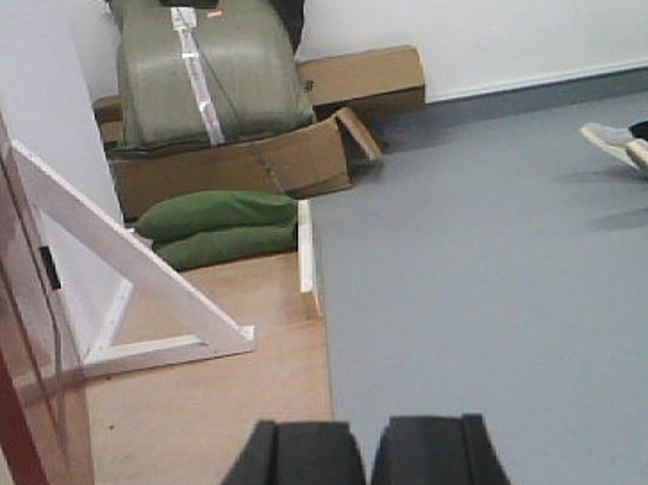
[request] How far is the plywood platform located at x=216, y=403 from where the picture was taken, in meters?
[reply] Roughly 1.876 meters.
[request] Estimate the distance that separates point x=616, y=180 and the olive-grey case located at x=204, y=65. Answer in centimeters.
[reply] Approximately 134.6 centimeters.
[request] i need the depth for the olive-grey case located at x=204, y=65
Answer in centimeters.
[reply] Depth: 285.3 centimeters.
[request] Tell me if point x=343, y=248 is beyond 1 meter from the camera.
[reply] yes
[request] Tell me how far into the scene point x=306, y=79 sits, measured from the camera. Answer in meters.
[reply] Close to 3.162 meters.
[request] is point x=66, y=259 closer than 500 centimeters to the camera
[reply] yes
